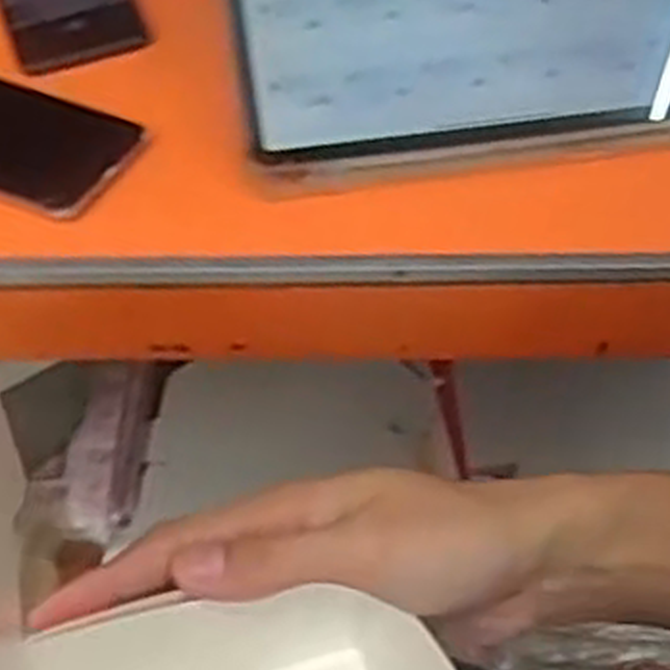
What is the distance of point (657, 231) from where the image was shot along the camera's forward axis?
0.621m

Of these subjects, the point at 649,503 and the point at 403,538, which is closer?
the point at 403,538

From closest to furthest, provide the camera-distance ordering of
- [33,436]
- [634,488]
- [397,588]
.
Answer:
[397,588]
[634,488]
[33,436]

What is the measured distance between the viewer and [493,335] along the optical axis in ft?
1.947

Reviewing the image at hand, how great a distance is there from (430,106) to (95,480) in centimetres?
69.9

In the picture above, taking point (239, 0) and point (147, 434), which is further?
point (147, 434)

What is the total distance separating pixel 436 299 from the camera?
579mm

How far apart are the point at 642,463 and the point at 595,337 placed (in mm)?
358

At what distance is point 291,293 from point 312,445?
632mm

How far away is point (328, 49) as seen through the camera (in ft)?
1.942

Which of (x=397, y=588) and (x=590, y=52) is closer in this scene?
(x=397, y=588)

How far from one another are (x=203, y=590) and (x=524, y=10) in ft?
1.142

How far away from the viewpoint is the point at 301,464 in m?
1.205

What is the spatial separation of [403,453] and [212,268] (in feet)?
2.120

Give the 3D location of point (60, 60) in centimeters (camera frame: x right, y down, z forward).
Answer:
(-15.2, -15.4, 68.7)

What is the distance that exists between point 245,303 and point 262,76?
4.43 inches

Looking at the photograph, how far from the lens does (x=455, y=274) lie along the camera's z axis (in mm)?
570

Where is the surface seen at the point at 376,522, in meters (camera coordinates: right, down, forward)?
(0.013, 0.061, 0.382)

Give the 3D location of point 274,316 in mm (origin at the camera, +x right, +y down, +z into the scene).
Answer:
(-30, -9, 601)

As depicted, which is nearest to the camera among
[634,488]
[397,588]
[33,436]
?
[397,588]

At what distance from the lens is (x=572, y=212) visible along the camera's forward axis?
0.613 meters

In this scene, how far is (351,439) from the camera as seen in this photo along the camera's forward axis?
1.204 metres

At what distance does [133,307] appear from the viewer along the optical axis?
0.603 metres
